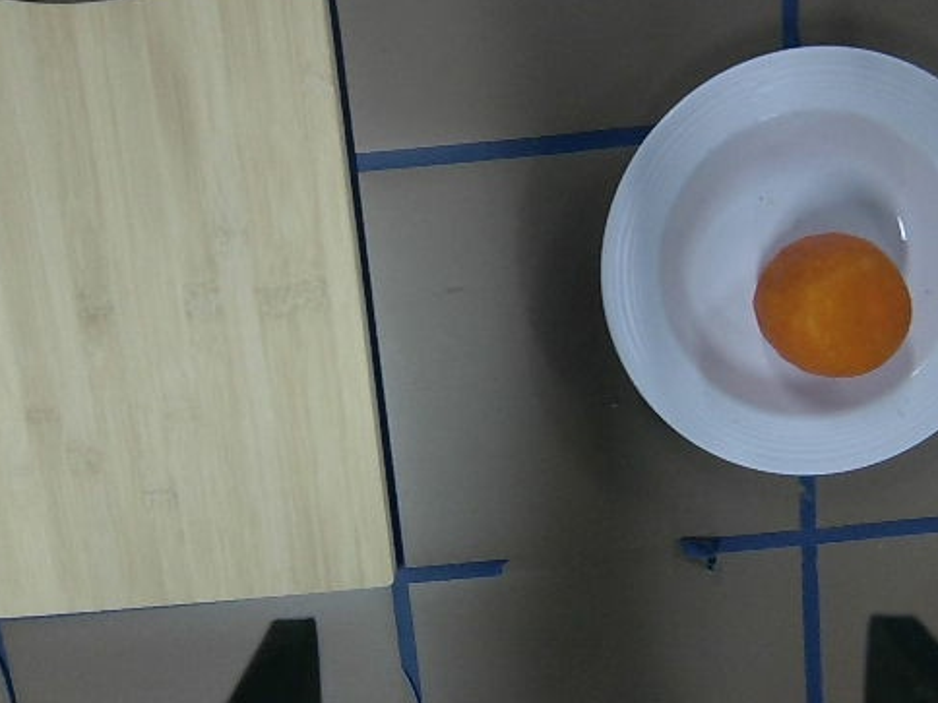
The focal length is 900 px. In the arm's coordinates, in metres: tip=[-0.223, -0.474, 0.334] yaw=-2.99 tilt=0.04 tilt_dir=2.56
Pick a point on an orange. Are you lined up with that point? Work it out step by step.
Orange: pixel (830, 295)
Where the gripper would land: (523, 337)
Gap right in the picture ≈ 0.146 m
Gap up in the picture ≈ 0.027 m
Picture right, in the arm's axes = (cos(yaw), sin(yaw)) = (cos(-2.99), sin(-2.99)) = (-0.989, -0.151)
Picture up, in the arm's axes = (-sin(yaw), cos(yaw)) = (0.151, -0.989)
Move = gap right × picture right + gap up × picture up = 0.146 × (-0.989, -0.151) + 0.027 × (0.151, -0.989) = (-0.140, -0.049) m
New position = tip + move = (-0.223, -0.474) + (-0.140, -0.049) = (-0.363, -0.523) m
Length of the move = √((-0.140)² + (-0.049)²) = 0.148 m
Lined up (within 0.02 m)? 0.148 ≥ 0.02, so no
